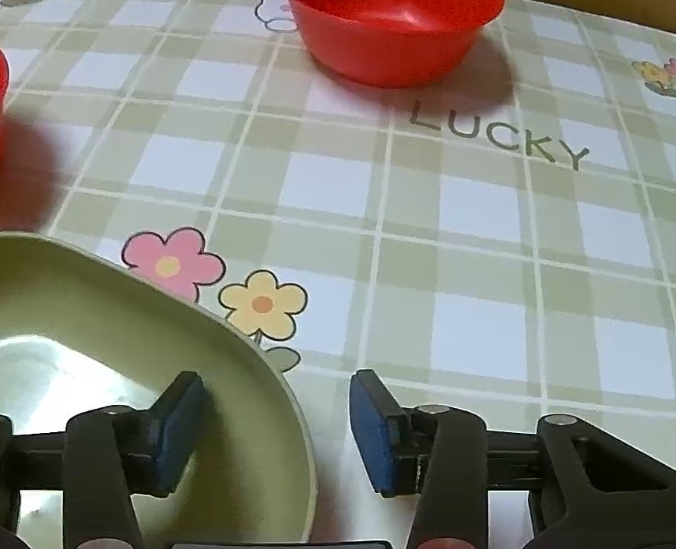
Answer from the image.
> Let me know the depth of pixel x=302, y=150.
It's about 26 cm away.
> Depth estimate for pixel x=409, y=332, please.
21 cm or so.
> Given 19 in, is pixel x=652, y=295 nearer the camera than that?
Yes.
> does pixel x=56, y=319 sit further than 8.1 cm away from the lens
Yes.
